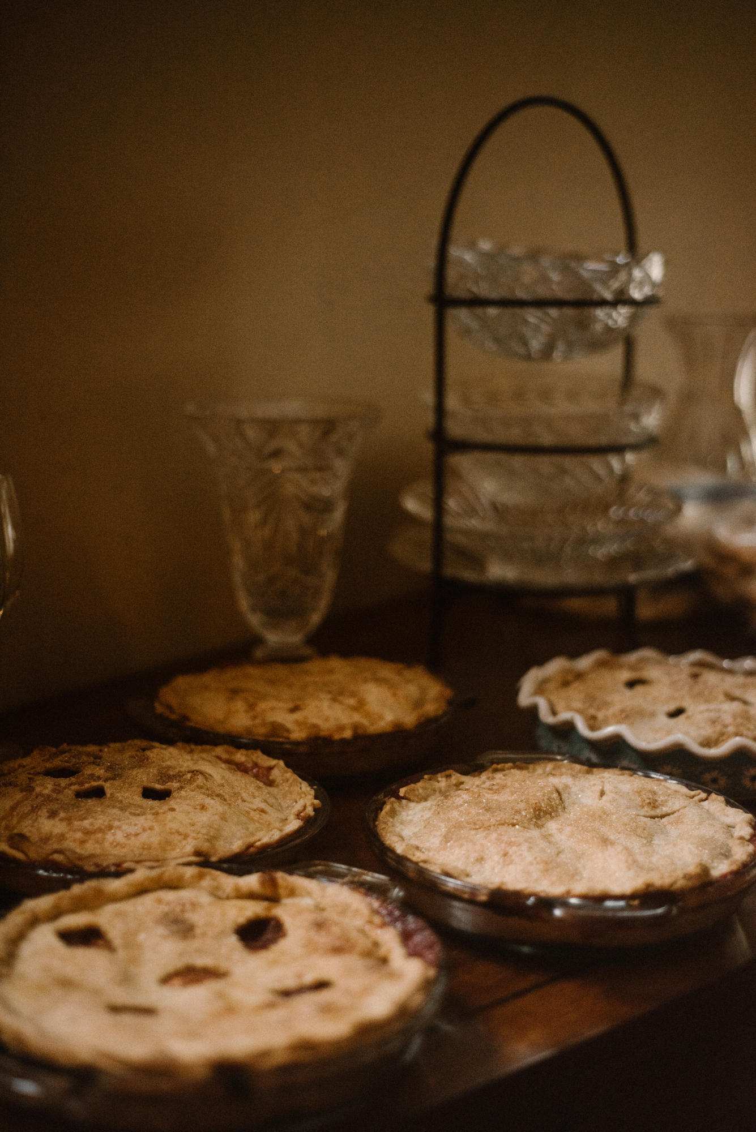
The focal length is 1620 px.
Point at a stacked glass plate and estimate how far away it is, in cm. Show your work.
Location: (548, 490)
Endpoints: (403, 490), (673, 497)
Apparent size = sqrt((673 - 403)^2 + (497 - 490)^2) = 270 px
Physical size ≈ 24.2 cm
Depth = focal length * physical size / apparent size = 1620 * 24.2 / 270 = 145.2 cm
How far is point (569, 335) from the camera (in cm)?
136.3
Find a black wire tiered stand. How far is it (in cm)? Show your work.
Location: (460, 444)
Endpoints: (437, 665), (546, 95)
Apparent size = sqrt((546 - 437)^2 + (665 - 95)^2) = 580 px
Physical size ≈ 50.7 cm
Depth = focal length * physical size / apparent size = 1620 * 50.7 / 580 = 141.6 cm
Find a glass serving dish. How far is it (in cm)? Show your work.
Location: (309, 748)
Endpoints: (128, 714), (429, 753)
Apparent size = sqrt((429 - 128)^2 + (753 - 714)^2) = 304 px
Physical size ≈ 22.4 cm
Depth = focal length * physical size / apparent size = 1620 * 22.4 / 304 = 119.4 cm
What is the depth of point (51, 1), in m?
1.279
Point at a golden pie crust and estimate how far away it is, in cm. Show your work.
Location: (307, 697)
Endpoints: (155, 702), (452, 693)
Apparent size = sqrt((452 - 155)^2 + (702 - 693)^2) = 297 px
Physical size ≈ 22.8 cm
Depth = focal length * physical size / apparent size = 1620 * 22.8 / 297 = 124.4 cm
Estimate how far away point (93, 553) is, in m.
1.394
